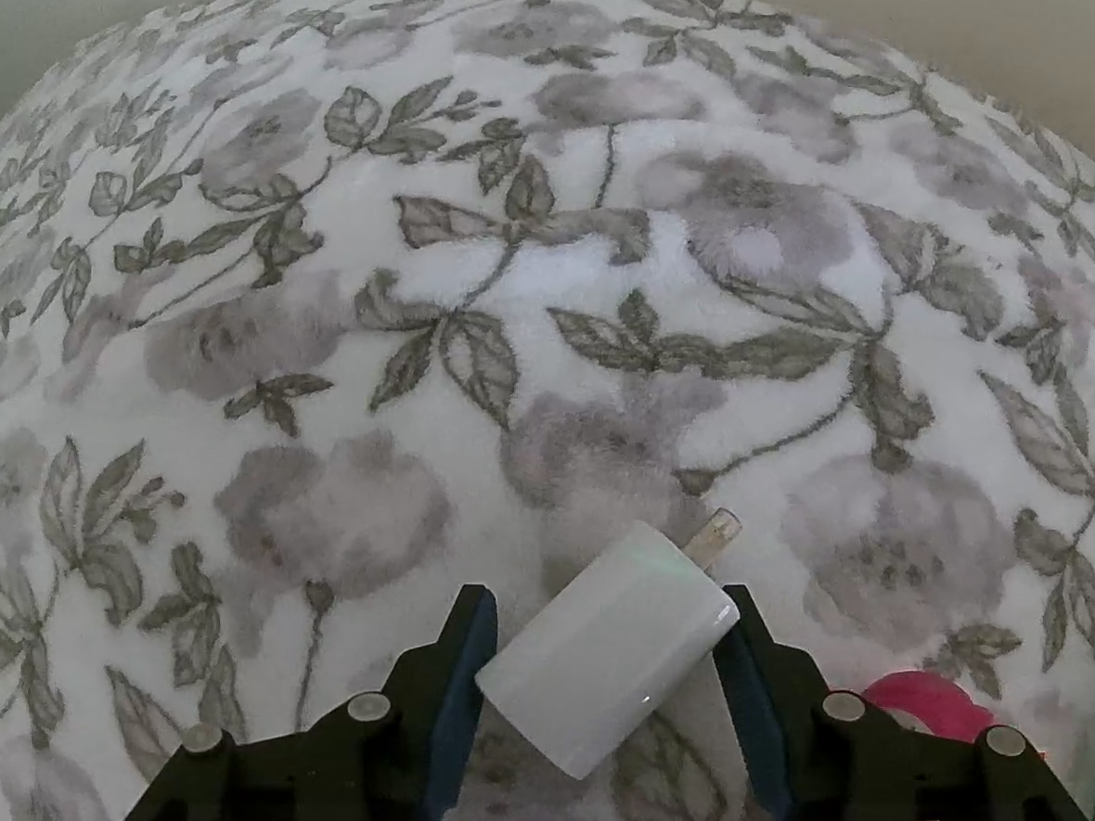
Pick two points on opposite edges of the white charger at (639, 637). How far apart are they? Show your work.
Physical size: about 2.7 cm
Opposite edges: (578, 574), (681, 679)
Size in pixels = sqrt((681 - 578)^2 + (679 - 574)^2) = 147 px
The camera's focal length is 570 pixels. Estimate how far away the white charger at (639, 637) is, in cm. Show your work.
Distance = focal length * physical size / size in pixels = 570 * 2.7 / 147 = 10.5 cm
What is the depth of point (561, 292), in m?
0.16
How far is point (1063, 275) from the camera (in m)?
0.18
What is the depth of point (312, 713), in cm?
12.0
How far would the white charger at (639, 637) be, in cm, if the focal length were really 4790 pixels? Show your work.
Distance = focal length * physical size / size in pixels = 4790 * 2.7 / 147 = 88.0 cm
